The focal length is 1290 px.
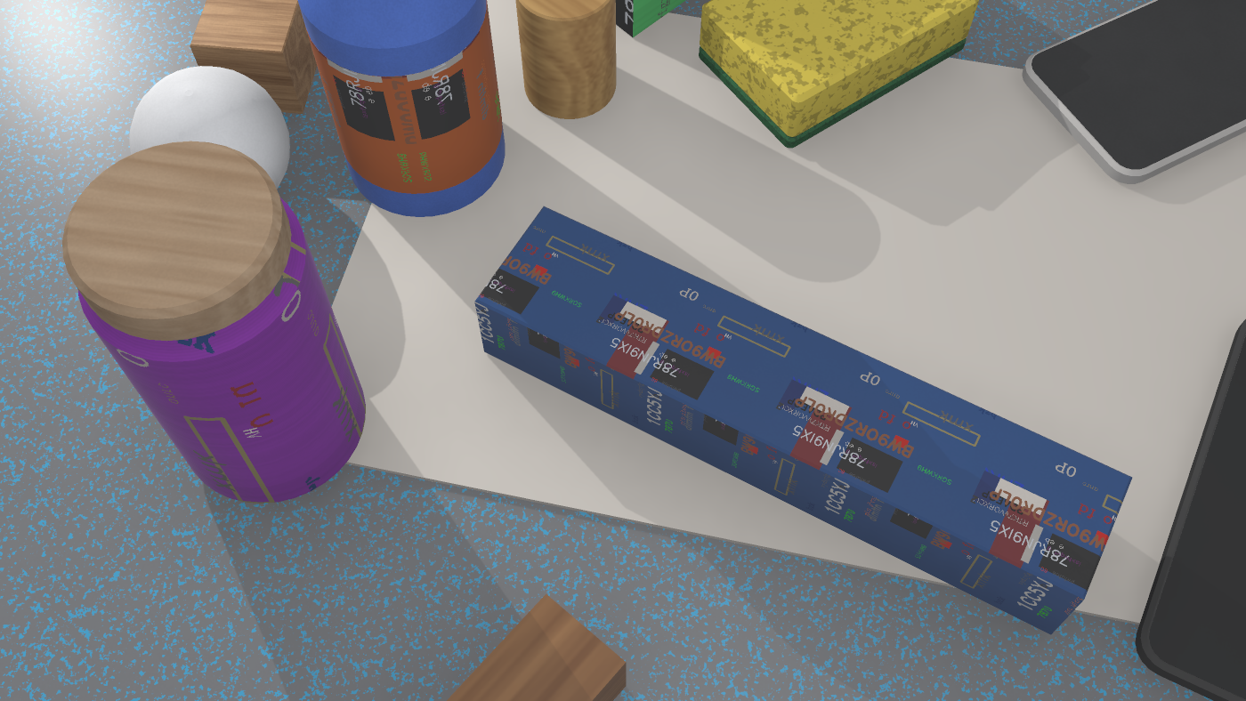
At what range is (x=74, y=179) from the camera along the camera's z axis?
0.507 metres

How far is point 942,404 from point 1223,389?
0.112 metres

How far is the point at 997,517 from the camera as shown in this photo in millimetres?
396

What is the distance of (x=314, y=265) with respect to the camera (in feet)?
1.242

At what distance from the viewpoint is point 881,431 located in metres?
0.410

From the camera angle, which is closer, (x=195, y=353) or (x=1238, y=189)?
(x=195, y=353)

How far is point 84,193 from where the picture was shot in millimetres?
350

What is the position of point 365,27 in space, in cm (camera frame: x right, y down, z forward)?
(-8.2, -10.3, 41.3)

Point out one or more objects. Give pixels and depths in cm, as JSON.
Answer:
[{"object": "box", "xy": [805, 418], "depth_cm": 41.3}, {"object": "block", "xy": [259, 46], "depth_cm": 49.3}]

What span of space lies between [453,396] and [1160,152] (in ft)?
0.941

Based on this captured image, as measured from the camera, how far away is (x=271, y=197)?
0.349 metres

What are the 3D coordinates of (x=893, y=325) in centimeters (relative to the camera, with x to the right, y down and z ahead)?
(9.9, -0.9, 47.2)

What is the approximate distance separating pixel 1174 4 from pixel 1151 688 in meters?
0.290

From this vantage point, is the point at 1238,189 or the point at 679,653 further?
the point at 1238,189

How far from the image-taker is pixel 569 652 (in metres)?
0.387

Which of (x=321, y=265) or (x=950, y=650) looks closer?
(x=950, y=650)

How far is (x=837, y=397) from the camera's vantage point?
416 millimetres

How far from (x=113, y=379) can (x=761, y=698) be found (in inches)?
9.97
